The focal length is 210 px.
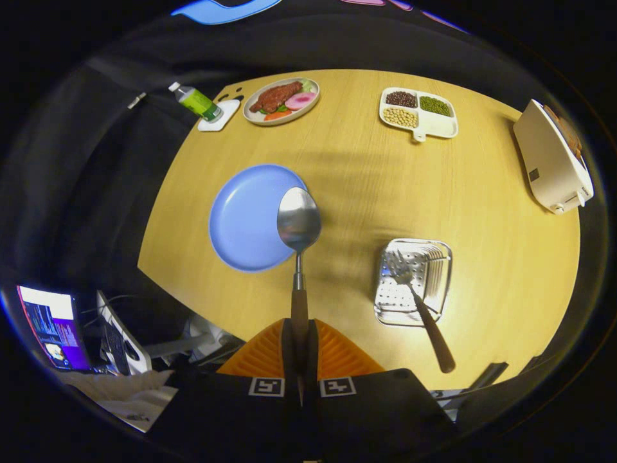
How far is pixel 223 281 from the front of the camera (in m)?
0.363

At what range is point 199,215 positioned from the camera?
424mm

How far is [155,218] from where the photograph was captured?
0.488m

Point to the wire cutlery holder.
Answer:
(414,281)

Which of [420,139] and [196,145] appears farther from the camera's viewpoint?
[196,145]

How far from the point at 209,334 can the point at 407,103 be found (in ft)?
4.663

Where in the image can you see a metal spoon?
(299,222)

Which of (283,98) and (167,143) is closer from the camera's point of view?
(283,98)

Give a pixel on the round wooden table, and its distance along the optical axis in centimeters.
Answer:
(361, 173), 33.7 centimeters

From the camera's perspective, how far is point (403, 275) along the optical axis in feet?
0.891

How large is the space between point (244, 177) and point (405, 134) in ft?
1.061

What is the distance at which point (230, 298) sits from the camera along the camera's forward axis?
350 mm

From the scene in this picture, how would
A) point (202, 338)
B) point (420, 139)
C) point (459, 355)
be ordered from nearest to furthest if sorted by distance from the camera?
point (459, 355) → point (420, 139) → point (202, 338)

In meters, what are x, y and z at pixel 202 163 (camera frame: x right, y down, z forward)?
(-0.273, -0.207, 0.471)

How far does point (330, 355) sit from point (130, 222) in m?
0.991

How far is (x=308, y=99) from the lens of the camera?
0.396m

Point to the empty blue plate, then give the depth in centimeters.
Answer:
(245,218), 37.3 centimeters

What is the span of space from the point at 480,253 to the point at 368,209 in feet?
0.670

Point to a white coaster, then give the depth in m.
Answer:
(229, 113), 0.484 m

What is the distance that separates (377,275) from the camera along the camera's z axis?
11.39 inches

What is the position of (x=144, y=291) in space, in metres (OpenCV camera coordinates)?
(-0.810, 0.331, 0.765)

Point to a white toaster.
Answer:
(554,157)

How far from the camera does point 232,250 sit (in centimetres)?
36.1
